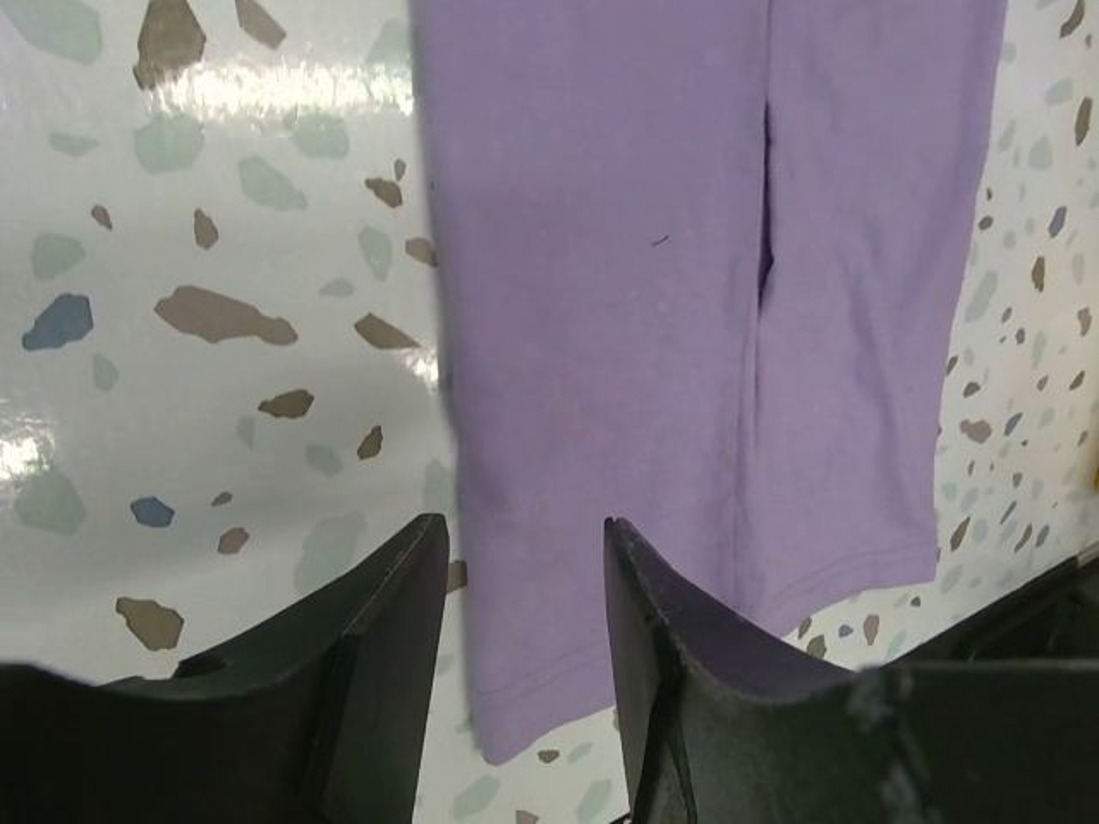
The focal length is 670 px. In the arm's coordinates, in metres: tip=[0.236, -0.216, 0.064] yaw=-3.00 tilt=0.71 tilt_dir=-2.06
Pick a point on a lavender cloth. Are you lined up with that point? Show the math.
Lavender cloth: at (596, 138)
Going straight down, the gripper lands at: (439, 448)
Error right in the picture ~ 0.051 m
Error up in the picture ~ 0.089 m
Picture right, in the arm's axes = (cos(yaw), sin(yaw)) = (cos(-3.00), sin(-3.00)) = (-0.990, -0.141)
Picture up, in the arm's axes = (-sin(yaw), cos(yaw)) = (0.141, -0.990)
Move = error right * picture right + error up * picture up = 0.051 * (-0.990, -0.141) + 0.089 * (0.141, -0.990) = (-0.038, -0.095) m
New position = tip + move = (0.236, -0.216) + (-0.038, -0.095) = (0.198, -0.311) m
Length of the move = sqrt((-0.038)**2 + (-0.095)**2) = 0.102 m
Lined up (within 0.02 m)? 0.102 >= 0.02, so no
